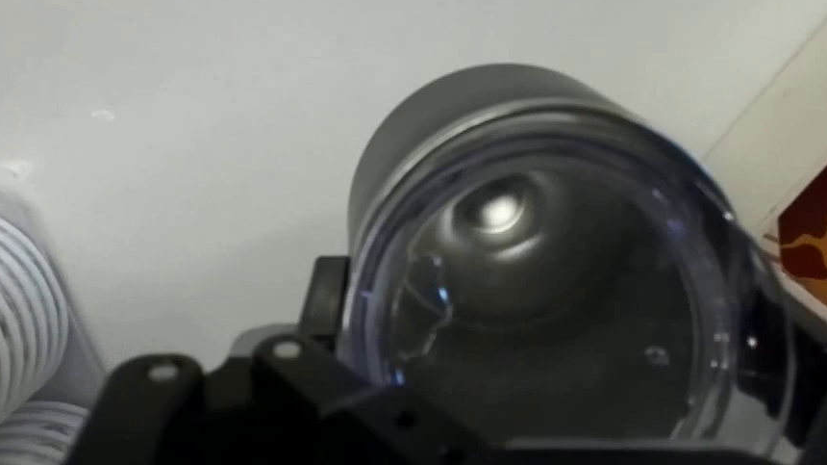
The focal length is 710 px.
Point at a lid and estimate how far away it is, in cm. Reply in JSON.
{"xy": [563, 281], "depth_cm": 19.9}
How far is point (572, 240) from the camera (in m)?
0.200
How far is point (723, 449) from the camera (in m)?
0.096
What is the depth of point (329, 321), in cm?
13.1
